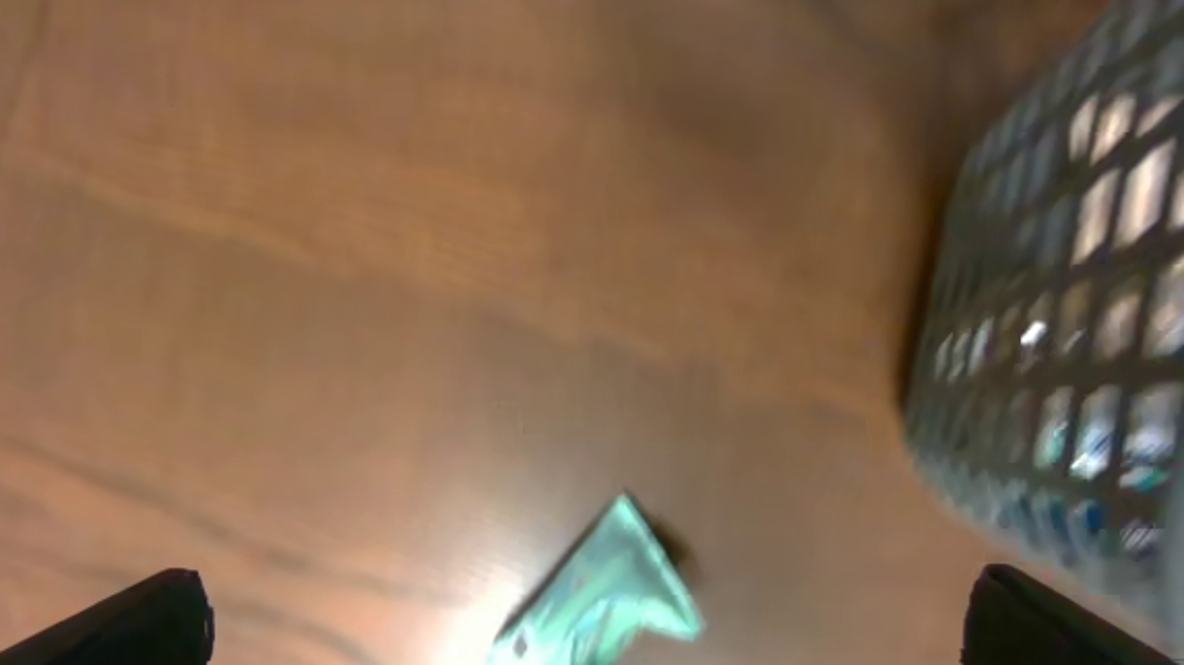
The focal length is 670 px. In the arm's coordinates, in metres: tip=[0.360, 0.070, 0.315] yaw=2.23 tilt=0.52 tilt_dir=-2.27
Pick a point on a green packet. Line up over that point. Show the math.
Green packet: at (614, 595)
Where the gripper would land: (588, 454)
Gap right in the image: about 0.017 m
Gap up in the image: about -0.075 m
Image right, in the arm's axes = (cos(yaw), sin(yaw)) = (cos(2.23), sin(2.23)) = (-0.612, 0.790)
Image up, in the arm's axes = (-sin(yaw), cos(yaw)) = (-0.790, -0.612)
Move = gap right * image right + gap up * image up = 0.017 * (-0.612, 0.790) + (-0.075) * (-0.790, -0.612) = (0.049, 0.059) m
Target = tip + move = (0.360, 0.070) + (0.049, 0.059) = (0.409, 0.129) m
Distance to move = sqrt(0.049^2 + 0.059^2) = 0.077 m
Lined up already (within 0.02 m)? 0.077 >= 0.02, so no
